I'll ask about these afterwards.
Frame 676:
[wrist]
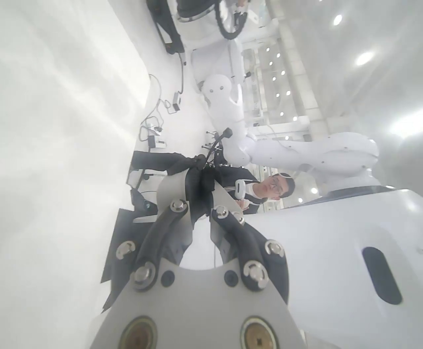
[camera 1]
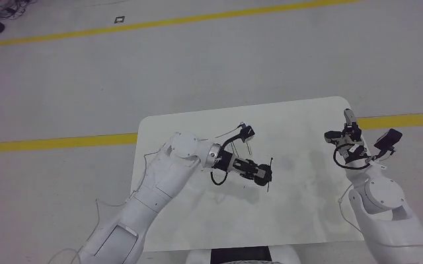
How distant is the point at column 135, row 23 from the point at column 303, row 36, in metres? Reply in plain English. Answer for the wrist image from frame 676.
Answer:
The distance from the point at column 303, row 36 to the point at column 135, row 23 is 5.20 m.
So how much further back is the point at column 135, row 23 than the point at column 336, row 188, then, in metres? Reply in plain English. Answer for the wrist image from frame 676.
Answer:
Seen from the camera, the point at column 135, row 23 lies further off than the point at column 336, row 188 by about 1.15 m.
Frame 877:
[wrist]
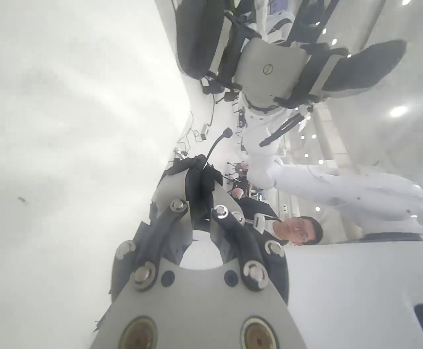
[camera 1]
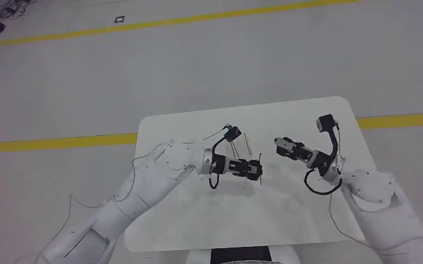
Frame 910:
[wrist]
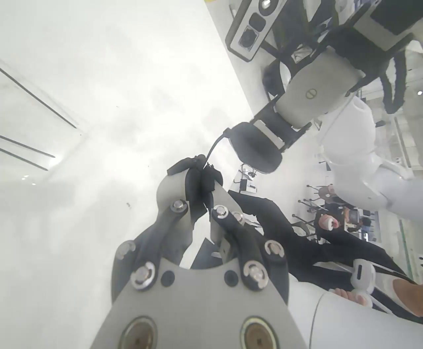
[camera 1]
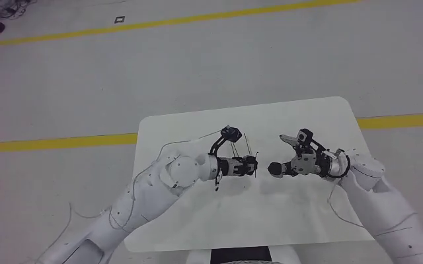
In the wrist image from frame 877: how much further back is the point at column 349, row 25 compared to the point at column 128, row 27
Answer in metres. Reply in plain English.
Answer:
Taking the point at column 128, row 27 as the reference, the point at column 349, row 25 is farther away by 3.67 m.
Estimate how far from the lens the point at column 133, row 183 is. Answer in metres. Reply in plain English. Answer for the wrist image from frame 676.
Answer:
The point at column 133, row 183 has a depth from the camera of 1.36 m.
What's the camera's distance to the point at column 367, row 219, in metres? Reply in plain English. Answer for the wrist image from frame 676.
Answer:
The distance from the camera to the point at column 367, row 219 is 0.25 m.
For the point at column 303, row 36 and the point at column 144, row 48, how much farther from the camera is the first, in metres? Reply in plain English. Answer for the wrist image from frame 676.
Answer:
From the viewpoint, the point at column 303, row 36 is farther than the point at column 144, row 48 by approximately 2.66 m.
